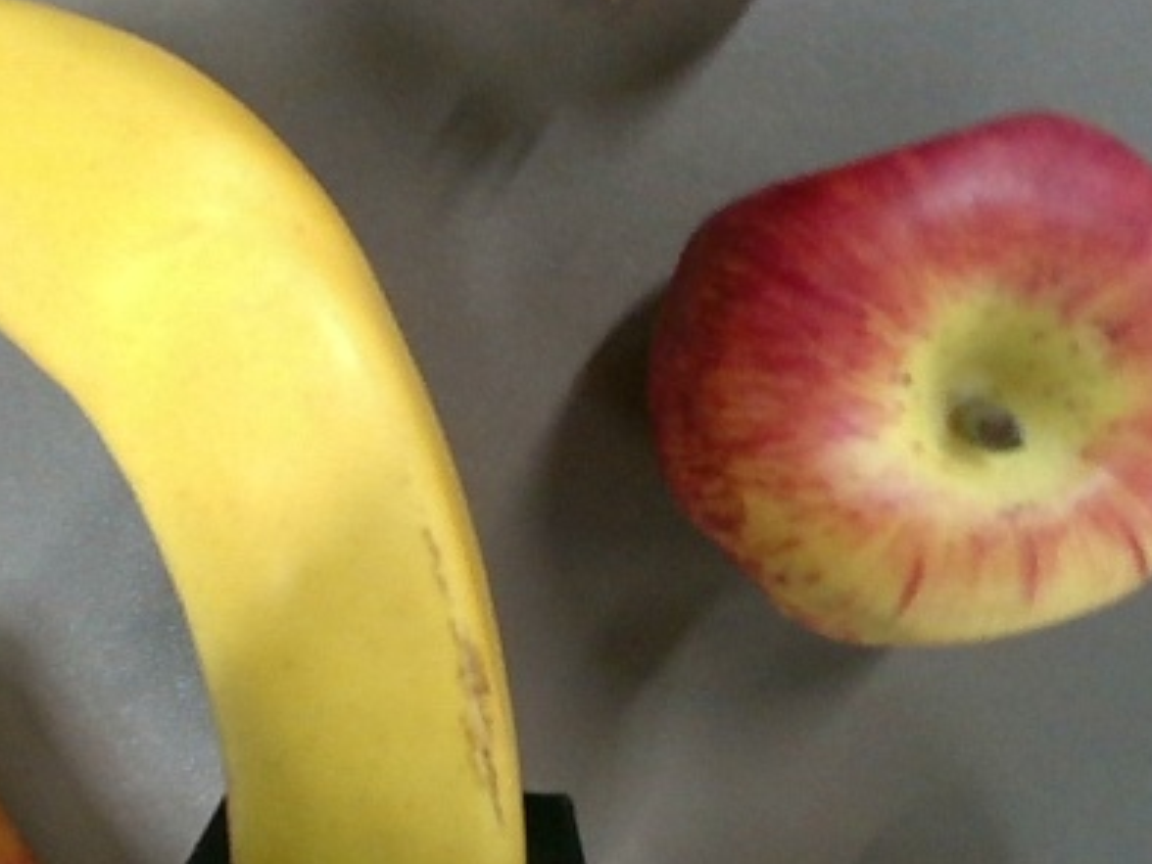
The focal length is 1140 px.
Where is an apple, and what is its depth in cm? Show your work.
Position in the image: (947, 365)
Edge pixels: (880, 153), (1021, 629)
Size in the image = sqrt((1021 - 880)^2 + (629 - 153)^2) = 496 px
Physical size ≈ 5.8 cm
Depth = focal length * physical size / size in the image = 1140 * 5.8 / 496 = 13.3 cm
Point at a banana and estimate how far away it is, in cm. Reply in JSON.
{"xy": [27, 157], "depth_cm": 11.1}
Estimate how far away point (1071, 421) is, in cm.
13.2
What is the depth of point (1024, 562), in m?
0.131
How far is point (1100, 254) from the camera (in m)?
0.127
